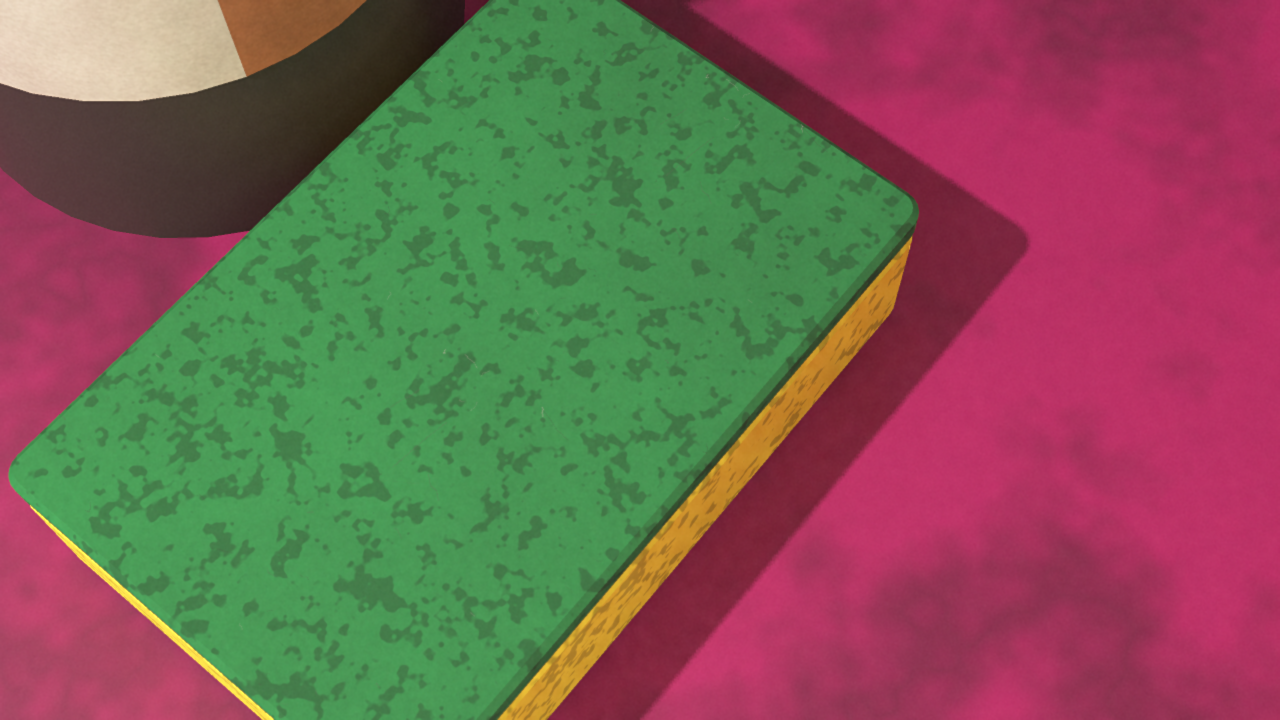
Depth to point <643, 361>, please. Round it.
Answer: approximately 9 inches
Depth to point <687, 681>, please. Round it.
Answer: approximately 10 inches
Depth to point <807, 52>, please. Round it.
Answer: approximately 12 inches
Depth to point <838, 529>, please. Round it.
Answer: approximately 10 inches
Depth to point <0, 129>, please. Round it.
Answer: approximately 10 inches
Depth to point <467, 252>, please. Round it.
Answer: approximately 10 inches
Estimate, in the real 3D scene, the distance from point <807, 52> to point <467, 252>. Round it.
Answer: approximately 3 inches
